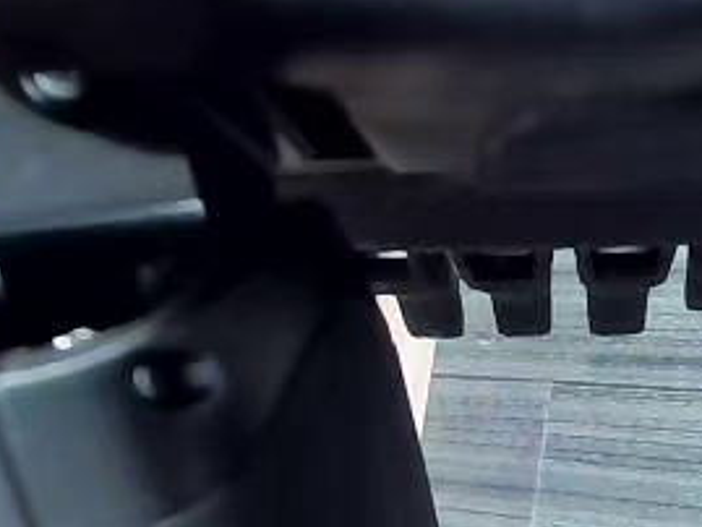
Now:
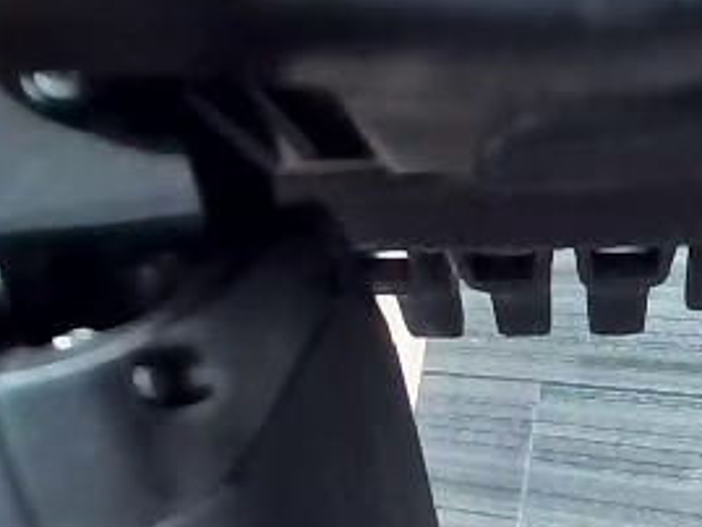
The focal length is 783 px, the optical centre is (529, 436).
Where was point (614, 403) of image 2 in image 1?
[626, 400]
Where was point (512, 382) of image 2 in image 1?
[522, 382]
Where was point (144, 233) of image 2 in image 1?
on the gripper
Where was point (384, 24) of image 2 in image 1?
on the gripper
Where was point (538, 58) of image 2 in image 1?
on the gripper
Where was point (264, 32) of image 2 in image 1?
on the gripper
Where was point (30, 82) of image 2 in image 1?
on the gripper
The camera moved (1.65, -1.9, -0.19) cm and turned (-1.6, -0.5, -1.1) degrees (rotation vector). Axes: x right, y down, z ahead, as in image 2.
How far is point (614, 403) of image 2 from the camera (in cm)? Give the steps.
Match in image 1: (626, 400)
Lens distortion: small
Without the rotation = (626, 400) rotated by (1.6, 0.5, 1.1) degrees = (634, 380)
Shift in y = 380 - 403 = -23 px
Pixels from centre = 380 - 436 = -56 px
Depth = (focal length * move down - pixels from centre * move ahead) / shift = (783 * (-1.9) - (-56) * (-0.19)) / (-23) = (-1487.7 - 10.64) / (-23) = -1498.34 / (-23) = 65.1 cm
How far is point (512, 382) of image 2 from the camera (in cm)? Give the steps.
Match in image 1: (522, 382)
Lens distortion: small
Without the rotation = (522, 382) rotated by (1.6, 0.5, 1.1) degrees = (530, 360)
Shift in y = 360 - 382 = -22 px
Pixels from centre = 360 - 436 = -76 px
Depth = (focal length * move down - pixels from centre * move ahead) / shift = (783 * (-1.9) - (-76) * (-0.19)) / (-22) = (-1487.7 - 14.44) / (-22) = -1502.14 / (-22) = 68.3 cm
